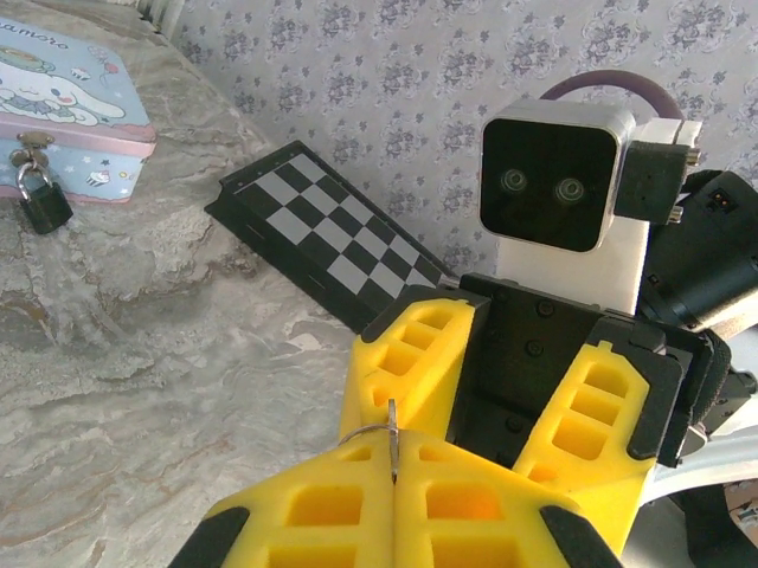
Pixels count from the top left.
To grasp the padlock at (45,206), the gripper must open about 3 cm.
